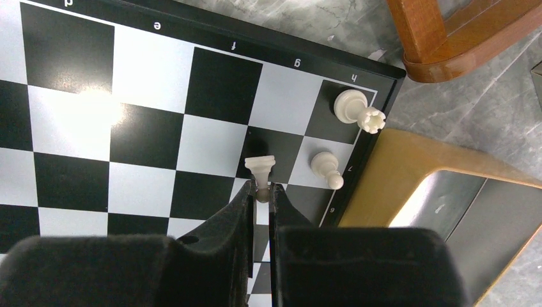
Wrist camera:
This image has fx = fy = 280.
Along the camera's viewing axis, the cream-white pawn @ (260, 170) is 14.1 centimetres out.
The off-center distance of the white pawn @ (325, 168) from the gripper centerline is 3.3 centimetres to the right.
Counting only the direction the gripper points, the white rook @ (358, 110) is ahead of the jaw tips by 2.3 centimetres.
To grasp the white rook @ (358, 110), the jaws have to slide right.
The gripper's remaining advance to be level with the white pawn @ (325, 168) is 1.0 centimetres.
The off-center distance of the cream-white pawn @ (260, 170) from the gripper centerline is 0.2 centimetres to the left.
